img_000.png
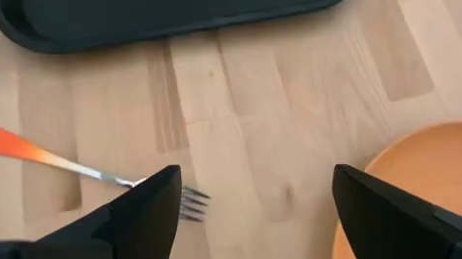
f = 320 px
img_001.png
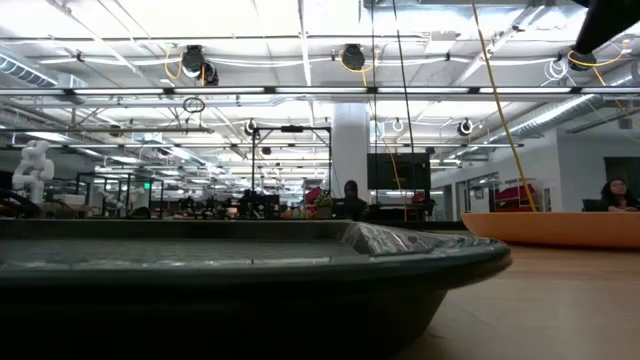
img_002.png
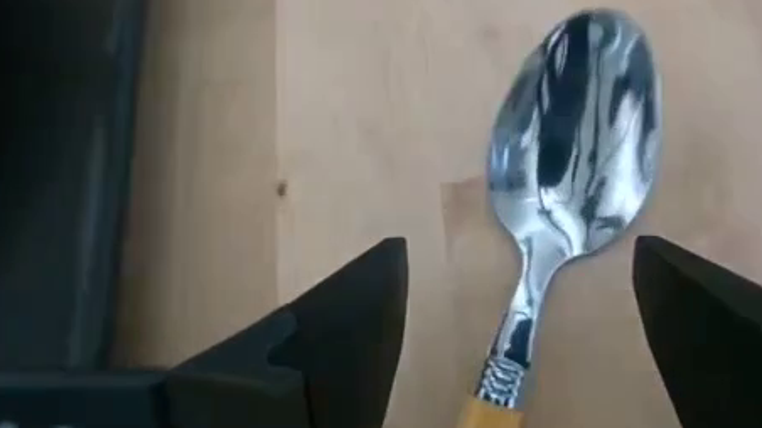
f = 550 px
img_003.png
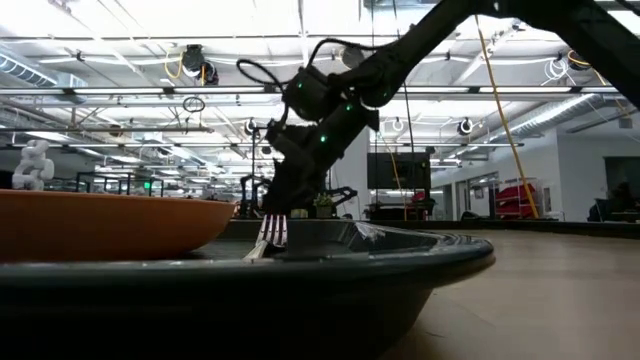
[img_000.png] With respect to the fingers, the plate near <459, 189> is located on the right.
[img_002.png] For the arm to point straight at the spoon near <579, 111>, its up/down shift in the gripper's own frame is 0.8 inches up.
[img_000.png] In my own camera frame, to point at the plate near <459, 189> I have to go down.
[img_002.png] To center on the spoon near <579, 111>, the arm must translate right.
